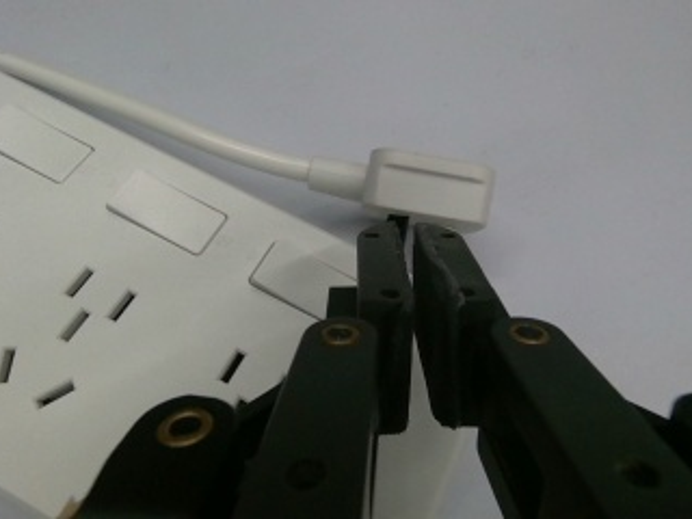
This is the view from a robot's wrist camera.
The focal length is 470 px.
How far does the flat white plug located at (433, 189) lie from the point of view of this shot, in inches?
5.0
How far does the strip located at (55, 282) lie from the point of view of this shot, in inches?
4.7
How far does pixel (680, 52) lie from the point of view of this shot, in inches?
8.0
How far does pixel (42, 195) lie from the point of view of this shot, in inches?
5.1
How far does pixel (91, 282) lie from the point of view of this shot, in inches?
4.7
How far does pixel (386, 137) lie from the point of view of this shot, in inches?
6.9
